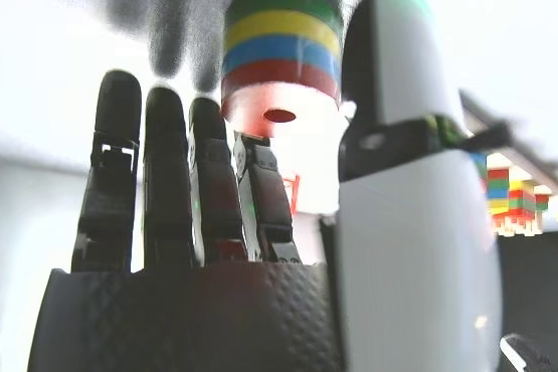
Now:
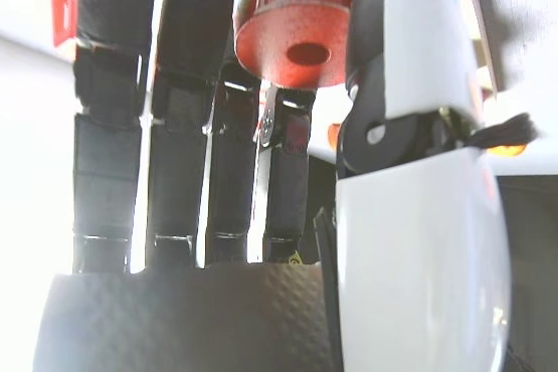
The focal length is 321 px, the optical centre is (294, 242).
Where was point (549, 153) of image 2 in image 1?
out of view
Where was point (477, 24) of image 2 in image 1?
[529, 174]
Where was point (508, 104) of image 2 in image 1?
out of view
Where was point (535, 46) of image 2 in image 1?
out of view
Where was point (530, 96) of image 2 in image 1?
out of view
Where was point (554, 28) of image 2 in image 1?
out of view
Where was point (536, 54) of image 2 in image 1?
out of view
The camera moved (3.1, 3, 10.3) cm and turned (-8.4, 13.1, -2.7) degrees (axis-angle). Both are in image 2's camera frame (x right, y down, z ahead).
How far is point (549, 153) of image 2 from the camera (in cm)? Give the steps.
In image 1: out of view, so can't triangulate
Depth by eye ~ 42.2 cm
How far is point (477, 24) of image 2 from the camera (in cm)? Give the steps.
In image 1: (529, 174)
Lens distortion: too large to triangulate
Depth by eye ~ 15.4 cm
